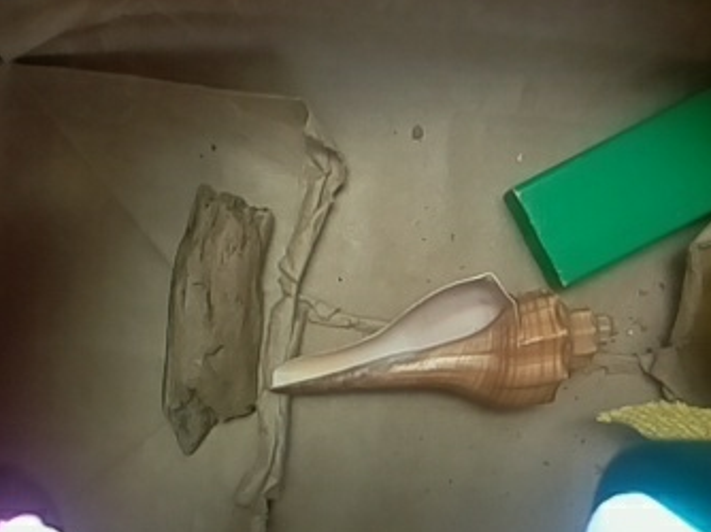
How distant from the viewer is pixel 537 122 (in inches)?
7.67

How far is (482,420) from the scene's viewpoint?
192 millimetres

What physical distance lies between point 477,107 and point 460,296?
0.054 m

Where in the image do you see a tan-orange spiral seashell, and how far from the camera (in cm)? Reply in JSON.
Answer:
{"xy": [445, 347], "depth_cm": 17.4}

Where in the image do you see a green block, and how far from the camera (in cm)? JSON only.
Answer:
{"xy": [635, 184], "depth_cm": 18.3}

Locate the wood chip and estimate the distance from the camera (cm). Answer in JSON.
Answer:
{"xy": [213, 313], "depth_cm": 17.6}

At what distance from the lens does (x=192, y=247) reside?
0.180 metres

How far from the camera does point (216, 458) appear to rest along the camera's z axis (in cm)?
18.4

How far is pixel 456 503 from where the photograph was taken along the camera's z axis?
192mm

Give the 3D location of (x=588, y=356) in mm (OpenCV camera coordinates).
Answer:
(57, 22, 174)

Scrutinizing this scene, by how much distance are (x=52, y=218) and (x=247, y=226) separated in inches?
2.18

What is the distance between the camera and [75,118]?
187 millimetres

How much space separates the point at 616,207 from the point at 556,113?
31 millimetres

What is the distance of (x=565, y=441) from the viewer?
0.194m

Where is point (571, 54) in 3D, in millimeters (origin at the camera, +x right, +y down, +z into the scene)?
(59, -57, 192)

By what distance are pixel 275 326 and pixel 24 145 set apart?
8.5 cm

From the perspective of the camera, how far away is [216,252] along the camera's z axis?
0.178m
